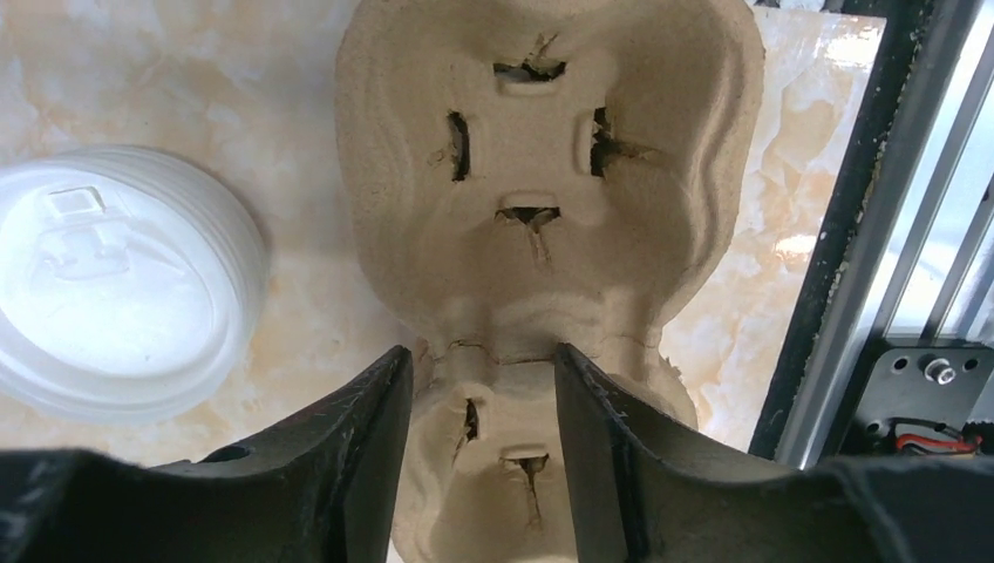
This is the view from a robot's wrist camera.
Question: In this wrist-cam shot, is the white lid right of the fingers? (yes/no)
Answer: no

